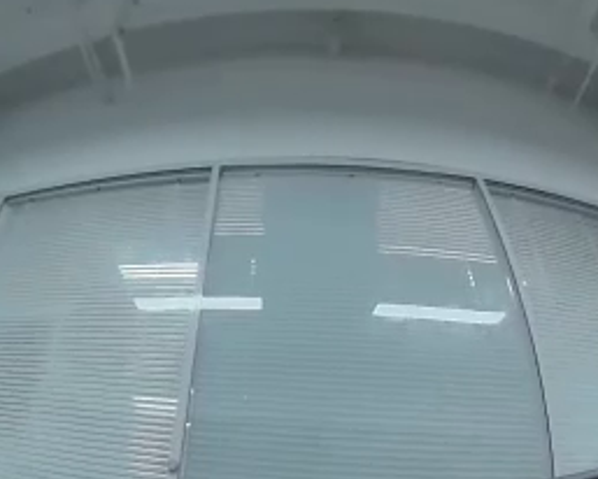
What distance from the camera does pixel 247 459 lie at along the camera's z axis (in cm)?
76.5

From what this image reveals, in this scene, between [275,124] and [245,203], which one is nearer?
[245,203]

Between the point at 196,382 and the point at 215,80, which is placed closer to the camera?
the point at 196,382

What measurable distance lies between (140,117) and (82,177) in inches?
19.65

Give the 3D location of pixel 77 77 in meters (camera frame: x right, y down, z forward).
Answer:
(-1.330, -1.180, 2.116)

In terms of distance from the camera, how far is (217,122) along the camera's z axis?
67.76 inches

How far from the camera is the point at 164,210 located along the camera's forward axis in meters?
1.363

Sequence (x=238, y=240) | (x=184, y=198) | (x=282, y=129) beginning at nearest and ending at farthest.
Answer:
1. (x=238, y=240)
2. (x=184, y=198)
3. (x=282, y=129)

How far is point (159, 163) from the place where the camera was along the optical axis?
149.8 cm

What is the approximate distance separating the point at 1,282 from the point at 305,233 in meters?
1.191

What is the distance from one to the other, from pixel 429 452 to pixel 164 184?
4.469 ft

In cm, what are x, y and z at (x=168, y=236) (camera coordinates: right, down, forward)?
(-46.6, -3.1, 126.8)

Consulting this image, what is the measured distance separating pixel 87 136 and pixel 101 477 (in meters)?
1.671

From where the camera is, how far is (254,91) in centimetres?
193.2

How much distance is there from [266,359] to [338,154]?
0.941 meters

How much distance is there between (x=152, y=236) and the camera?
49.83 inches

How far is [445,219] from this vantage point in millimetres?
1409

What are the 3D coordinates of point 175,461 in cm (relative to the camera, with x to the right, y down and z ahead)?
(-28.8, 54.2, 71.2)

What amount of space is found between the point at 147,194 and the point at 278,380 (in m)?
0.960

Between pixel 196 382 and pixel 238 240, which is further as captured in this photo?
pixel 238 240

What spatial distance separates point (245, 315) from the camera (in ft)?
3.466

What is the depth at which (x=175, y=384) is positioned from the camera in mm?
870

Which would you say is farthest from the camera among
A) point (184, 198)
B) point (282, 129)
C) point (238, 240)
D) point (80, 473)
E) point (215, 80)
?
point (215, 80)
